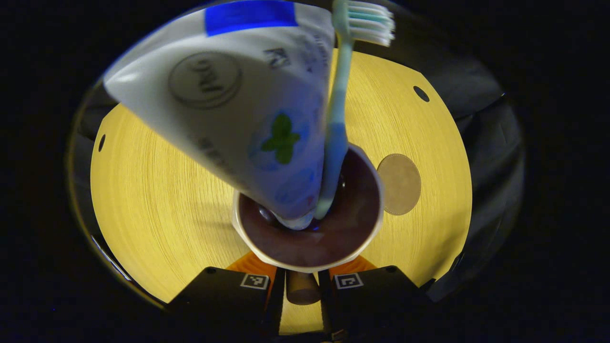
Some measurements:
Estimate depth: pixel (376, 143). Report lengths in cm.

Depth: 23 cm.

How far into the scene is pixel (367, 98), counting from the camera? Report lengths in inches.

Somewhere near 10 in.

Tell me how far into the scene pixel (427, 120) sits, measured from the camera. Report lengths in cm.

I'd estimate 26 cm.

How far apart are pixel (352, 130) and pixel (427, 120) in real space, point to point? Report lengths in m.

0.23 m

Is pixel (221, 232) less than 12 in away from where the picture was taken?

Yes.

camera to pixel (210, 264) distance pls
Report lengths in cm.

Looks like 17 cm.

